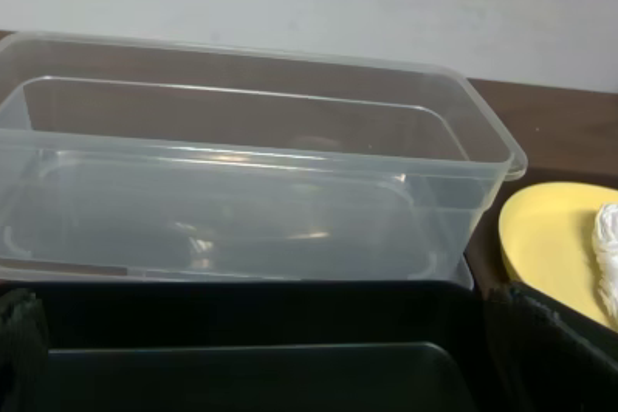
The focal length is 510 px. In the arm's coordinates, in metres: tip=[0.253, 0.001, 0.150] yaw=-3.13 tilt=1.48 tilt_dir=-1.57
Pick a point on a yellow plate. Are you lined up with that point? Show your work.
Yellow plate: at (549, 212)
Spot straight below the gripper: below the picture
Offset right in the picture ≈ 0.245 m
Offset up in the picture ≈ 0.237 m
Picture right, in the arm's axes = (cos(yaw), sin(yaw)) = (cos(-3.13), sin(-3.13)) = (-1.000, -0.012)
Picture up, in the arm's axes = (-sin(yaw), cos(yaw)) = (0.012, -1.000)
Move = offset right · picture right + offset up · picture up = 0.245 · (-1.000, -0.012) + 0.237 · (0.012, -1.000) = (-0.242, -0.240) m
New position = tip + move = (0.253, 0.001) + (-0.242, -0.240) = (0.011, -0.239) m
Length of the move = √((-0.242)² + (-0.240)²) = 0.341 m
Lined up (within 0.02 m)? 0.341 ≥ 0.02, so no
